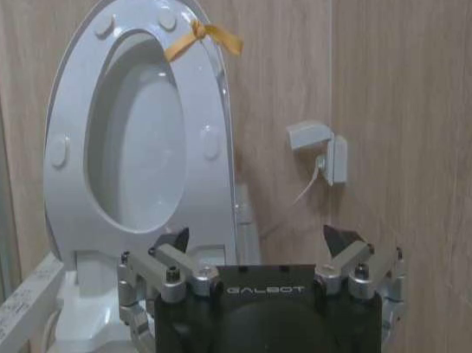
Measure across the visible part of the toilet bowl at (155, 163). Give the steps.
True size ≈ 36.4 cm
Opposite edges: (44, 169), (232, 159)
Size in the image = √((232 − 44)² + (169 − 159)²) = 188 px
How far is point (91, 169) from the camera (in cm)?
55.1
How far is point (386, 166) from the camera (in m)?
0.548
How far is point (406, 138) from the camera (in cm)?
47.6
